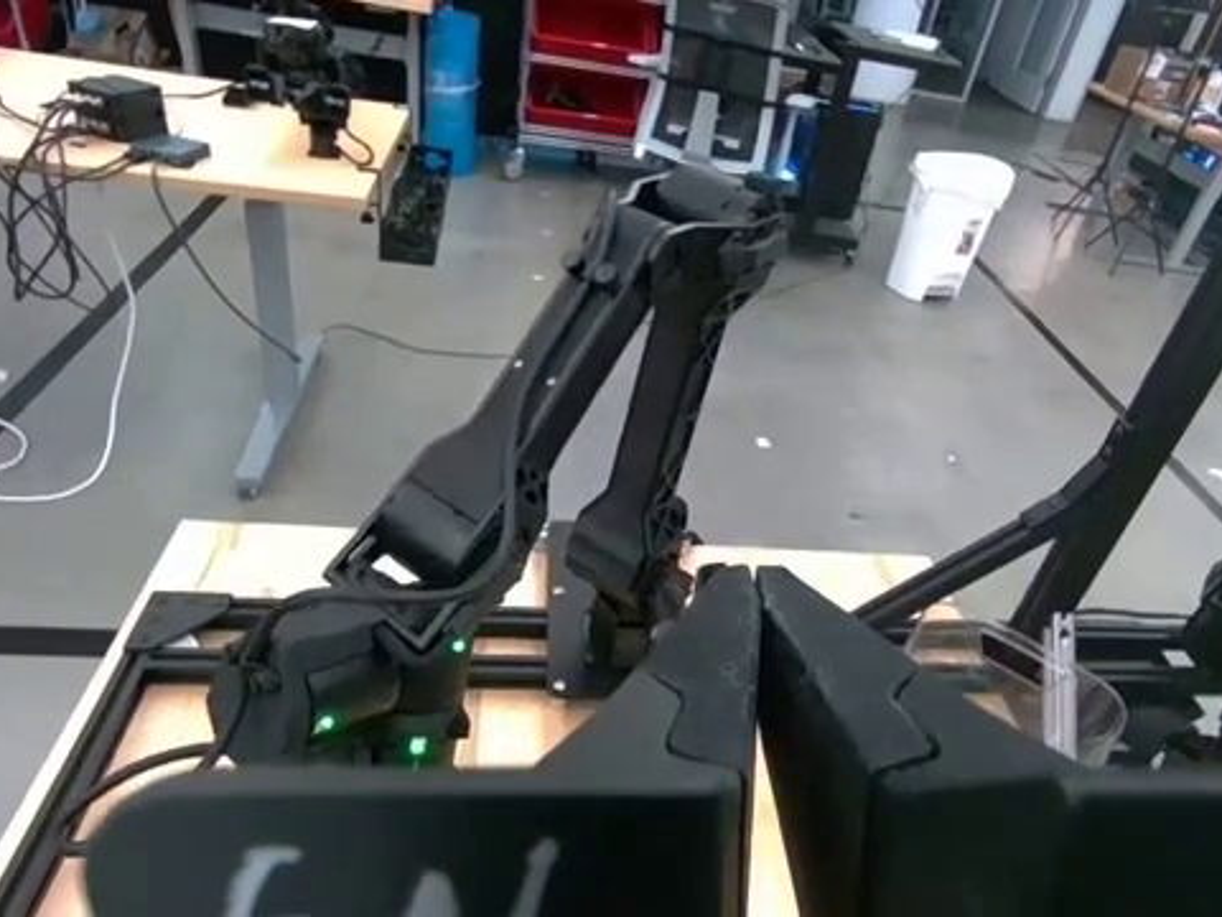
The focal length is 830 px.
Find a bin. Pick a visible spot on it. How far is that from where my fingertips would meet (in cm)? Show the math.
Where the fingertips would meet: pixel (760, 610), depth: about 11.0 cm
Bin: pixel (963, 179), depth: about 359.3 cm
Forward = object depth - fingertip depth = 359.3 - 11.0 = 348.3 cm
Right of the fingertips: about 121.2 cm
Down from the fingertips: about -127.2 cm
Straight-line distance = sqrt(forward^2 + right^2 + down^2) = sqrt(348.3^2 + 121.2^2 + (-127.2)^2) = 390.1 cm
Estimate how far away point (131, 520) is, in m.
1.883
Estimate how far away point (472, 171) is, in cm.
416.1
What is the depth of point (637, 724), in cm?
6.5
